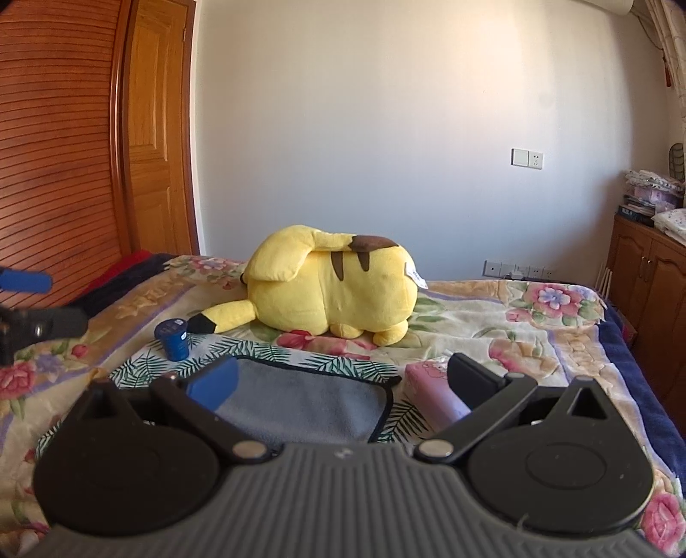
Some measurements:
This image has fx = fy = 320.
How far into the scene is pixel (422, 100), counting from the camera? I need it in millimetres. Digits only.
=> 1333
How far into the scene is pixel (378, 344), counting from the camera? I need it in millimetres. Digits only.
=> 666
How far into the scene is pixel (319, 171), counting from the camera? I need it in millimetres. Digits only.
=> 1603
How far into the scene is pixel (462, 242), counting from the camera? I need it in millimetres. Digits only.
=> 1546
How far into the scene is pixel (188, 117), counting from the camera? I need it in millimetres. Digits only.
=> 1586
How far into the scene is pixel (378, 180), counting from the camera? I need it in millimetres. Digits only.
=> 1547
